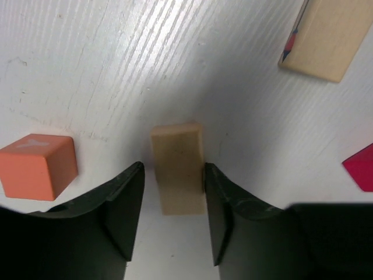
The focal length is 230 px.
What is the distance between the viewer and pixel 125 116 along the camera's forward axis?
0.141 m

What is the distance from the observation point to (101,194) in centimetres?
9.1

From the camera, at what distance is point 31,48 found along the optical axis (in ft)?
0.420

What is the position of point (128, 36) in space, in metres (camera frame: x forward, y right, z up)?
(0.123, -0.029, 0.057)

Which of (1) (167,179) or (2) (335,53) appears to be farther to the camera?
(1) (167,179)

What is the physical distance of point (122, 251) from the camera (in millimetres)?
99

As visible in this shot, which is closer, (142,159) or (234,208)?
(234,208)

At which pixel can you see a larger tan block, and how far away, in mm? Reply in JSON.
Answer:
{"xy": [326, 38], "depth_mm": 106}

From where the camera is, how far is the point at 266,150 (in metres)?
0.145

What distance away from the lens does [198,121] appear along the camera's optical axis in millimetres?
140

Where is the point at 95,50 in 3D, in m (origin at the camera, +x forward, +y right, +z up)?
(0.127, -0.048, 0.052)

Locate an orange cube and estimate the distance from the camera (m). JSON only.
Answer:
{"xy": [38, 166], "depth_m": 0.123}

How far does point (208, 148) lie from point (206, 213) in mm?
51

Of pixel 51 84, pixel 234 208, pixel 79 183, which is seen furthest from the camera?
pixel 79 183

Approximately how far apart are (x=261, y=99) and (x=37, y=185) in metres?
0.137

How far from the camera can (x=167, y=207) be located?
0.149 m

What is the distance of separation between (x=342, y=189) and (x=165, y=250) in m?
0.136

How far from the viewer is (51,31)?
0.124m

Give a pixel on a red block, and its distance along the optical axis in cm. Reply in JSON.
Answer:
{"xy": [361, 169], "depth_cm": 13.9}

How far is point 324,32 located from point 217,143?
79mm

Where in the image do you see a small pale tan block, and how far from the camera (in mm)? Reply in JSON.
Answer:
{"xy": [178, 169], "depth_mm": 137}
